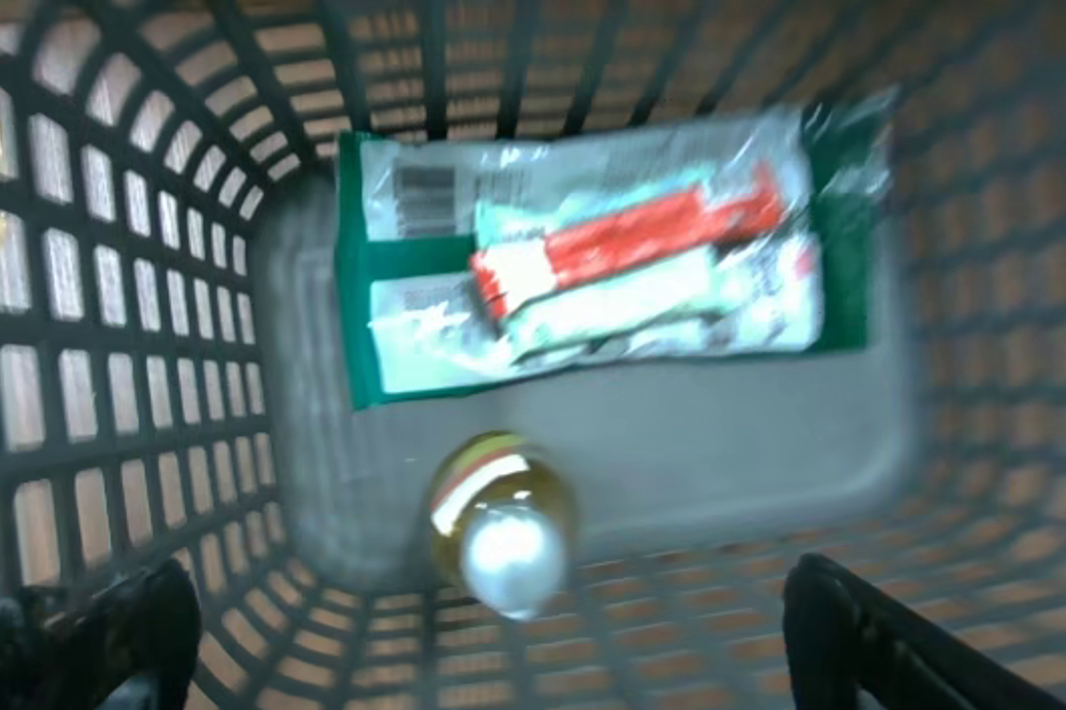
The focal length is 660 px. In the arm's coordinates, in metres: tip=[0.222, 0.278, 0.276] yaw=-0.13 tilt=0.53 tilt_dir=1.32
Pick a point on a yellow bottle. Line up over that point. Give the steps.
Yellow bottle: at (501, 505)
Where the gripper would land: (467, 492)
Offset right in the picture ≈ 0.009 m
Offset up in the picture ≈ -0.002 m
Picture right, in the arm's axes = (cos(yaw), sin(yaw)) = (cos(-0.13), sin(-0.13)) = (0.992, -0.130)
Picture up, in the arm's axes = (-sin(yaw), cos(yaw)) = (0.130, 0.992)
Move = offset right × picture right + offset up × picture up = 0.009 × (0.992, -0.130) + (-0.002) × (0.130, 0.992) = (0.009, -0.003) m
Target = tip + move = (0.222, 0.278) + (0.009, -0.003) = (0.231, 0.275) m
Length of the move = √(0.009² + (-0.003)²) = 0.009 m
Lined up to begin with (within 0.02 m)? 0.009 < 0.02, so yes
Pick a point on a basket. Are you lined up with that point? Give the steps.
Basket: at (107, 429)
Where the gripper would land: (467, 492)
Offset right in the picture ≈ -0.112 m
Offset up in the picture ≈ 0.019 m
Picture right, in the arm's axes = (cos(yaw), sin(yaw)) = (cos(-0.13), sin(-0.13)) = (0.992, -0.130)
Picture up, in the arm's axes = (-sin(yaw), cos(yaw)) = (0.130, 0.992)
Move = offset right × picture right + offset up × picture up = -0.112 × (0.992, -0.130) + 0.019 × (0.130, 0.992) = (-0.109, 0.033) m
Target = tip + move = (0.222, 0.278) + (-0.109, 0.033) = (0.113, 0.311) m
Length of the move = √((-0.109)² + 0.033²) = 0.114 m
Lined up (within 0.02 m)? 0.114 ≥ 0.02, so no
